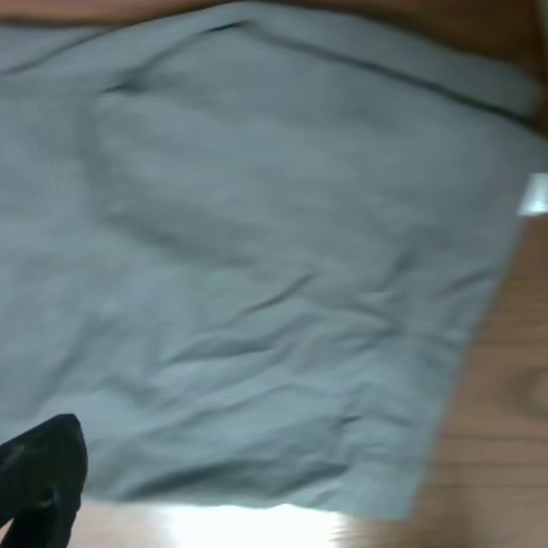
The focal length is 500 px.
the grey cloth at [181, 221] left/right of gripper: Left.
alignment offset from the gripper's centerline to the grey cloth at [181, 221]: 92 mm to the left; 30 mm down.
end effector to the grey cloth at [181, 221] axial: 227 mm.
